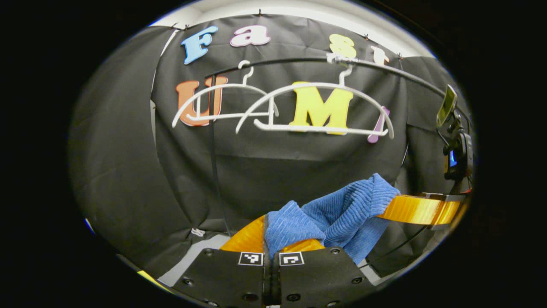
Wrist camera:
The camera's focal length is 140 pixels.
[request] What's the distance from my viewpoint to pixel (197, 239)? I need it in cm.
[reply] 89.4
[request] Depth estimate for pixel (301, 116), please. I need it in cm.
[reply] 62.7
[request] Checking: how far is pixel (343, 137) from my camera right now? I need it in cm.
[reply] 65.2
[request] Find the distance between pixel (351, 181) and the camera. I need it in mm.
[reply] 752
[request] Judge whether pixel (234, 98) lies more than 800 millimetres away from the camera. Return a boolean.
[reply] false
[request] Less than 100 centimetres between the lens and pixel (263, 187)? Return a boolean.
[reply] true
